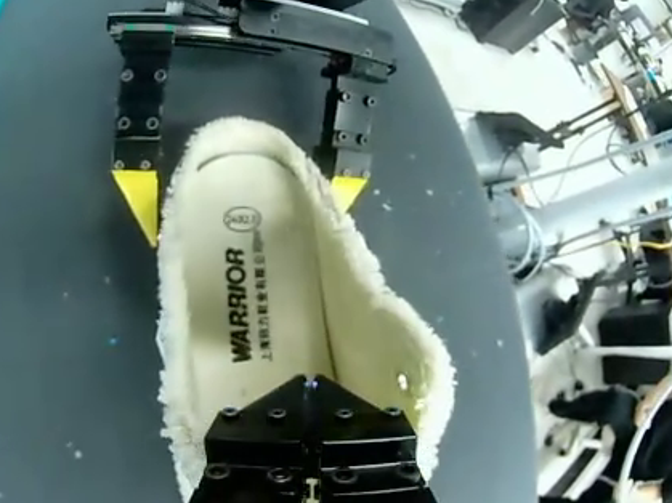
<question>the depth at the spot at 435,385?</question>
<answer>3.4 inches</answer>
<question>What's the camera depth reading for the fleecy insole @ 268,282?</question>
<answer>5.9 inches</answer>
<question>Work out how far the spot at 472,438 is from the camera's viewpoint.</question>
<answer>8.1 inches</answer>
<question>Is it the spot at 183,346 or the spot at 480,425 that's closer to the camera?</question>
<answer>the spot at 183,346</answer>
